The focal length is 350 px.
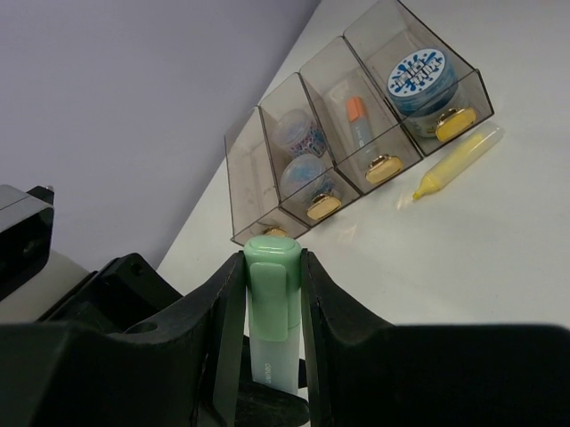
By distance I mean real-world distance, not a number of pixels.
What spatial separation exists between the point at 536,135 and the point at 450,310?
178 millimetres

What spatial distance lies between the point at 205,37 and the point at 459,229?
0.523 metres

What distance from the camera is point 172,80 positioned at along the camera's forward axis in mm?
597

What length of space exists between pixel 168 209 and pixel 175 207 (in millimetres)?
14

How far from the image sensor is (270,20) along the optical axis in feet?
2.181

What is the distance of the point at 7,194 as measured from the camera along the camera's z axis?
14.8 cm

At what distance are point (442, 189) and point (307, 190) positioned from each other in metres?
0.139

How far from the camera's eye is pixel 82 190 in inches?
22.41

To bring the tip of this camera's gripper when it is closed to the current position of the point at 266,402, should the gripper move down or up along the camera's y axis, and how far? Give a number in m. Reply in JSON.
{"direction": "down", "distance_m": 0.073}

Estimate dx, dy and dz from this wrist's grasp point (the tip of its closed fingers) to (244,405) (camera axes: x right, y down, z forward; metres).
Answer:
(-0.016, 0.075, 0.024)

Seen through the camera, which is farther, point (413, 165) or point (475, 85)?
point (413, 165)

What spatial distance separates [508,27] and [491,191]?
20.7cm

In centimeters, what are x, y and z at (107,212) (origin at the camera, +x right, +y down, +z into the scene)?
(-30.9, -0.7, 60.3)

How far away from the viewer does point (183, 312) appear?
0.086 m

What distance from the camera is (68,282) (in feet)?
0.592

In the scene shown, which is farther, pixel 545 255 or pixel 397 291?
pixel 397 291

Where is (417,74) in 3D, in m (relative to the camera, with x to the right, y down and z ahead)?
(0.128, -0.139, 0.343)

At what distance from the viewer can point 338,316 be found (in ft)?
0.268

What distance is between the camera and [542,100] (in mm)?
327

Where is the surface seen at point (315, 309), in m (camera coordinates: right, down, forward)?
(0.007, 0.023, 0.088)

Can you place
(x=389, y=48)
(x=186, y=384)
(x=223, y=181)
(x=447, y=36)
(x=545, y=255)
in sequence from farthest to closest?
(x=223, y=181), (x=389, y=48), (x=447, y=36), (x=545, y=255), (x=186, y=384)

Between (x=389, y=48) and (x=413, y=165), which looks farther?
(x=389, y=48)

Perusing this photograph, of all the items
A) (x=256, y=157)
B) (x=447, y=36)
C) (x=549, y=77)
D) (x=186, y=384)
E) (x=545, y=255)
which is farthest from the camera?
(x=256, y=157)

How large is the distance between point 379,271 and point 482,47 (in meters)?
0.282

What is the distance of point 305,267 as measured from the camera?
124 millimetres

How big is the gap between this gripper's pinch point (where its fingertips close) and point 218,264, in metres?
0.404

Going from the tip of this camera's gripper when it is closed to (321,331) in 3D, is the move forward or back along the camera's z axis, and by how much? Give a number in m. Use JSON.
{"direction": "back", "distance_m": 0.074}
